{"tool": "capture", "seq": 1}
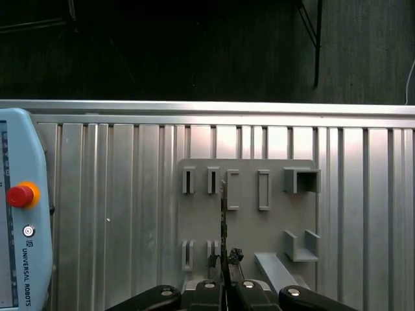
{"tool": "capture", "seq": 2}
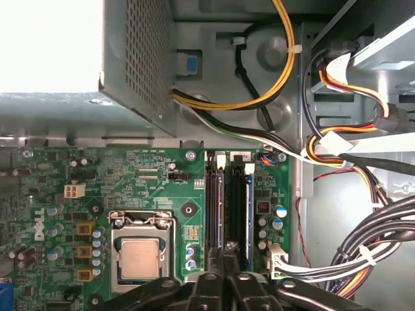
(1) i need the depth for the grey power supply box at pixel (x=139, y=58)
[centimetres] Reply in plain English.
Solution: It's about 10.2 cm away.
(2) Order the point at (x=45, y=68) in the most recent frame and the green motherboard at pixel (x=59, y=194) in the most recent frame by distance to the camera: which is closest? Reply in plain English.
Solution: I'd say the point at (x=45, y=68) in the most recent frame.
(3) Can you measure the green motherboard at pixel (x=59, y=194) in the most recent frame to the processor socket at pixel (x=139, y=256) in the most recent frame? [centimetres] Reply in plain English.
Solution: I get 8.1 cm.
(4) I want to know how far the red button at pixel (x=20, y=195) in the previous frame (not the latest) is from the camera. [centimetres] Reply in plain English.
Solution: Depth: 33.1 cm.
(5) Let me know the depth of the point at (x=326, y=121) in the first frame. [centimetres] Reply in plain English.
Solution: It's about 39.7 cm away.
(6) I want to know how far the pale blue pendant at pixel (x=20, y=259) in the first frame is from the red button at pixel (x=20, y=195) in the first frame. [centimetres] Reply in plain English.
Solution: approx 9.4 cm
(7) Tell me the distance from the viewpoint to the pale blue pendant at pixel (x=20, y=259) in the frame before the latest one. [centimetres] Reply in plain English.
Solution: Close to 35.0 cm.
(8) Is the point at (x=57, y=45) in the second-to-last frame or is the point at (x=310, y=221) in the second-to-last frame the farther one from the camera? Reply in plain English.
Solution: That's the point at (x=57, y=45) in the second-to-last frame.
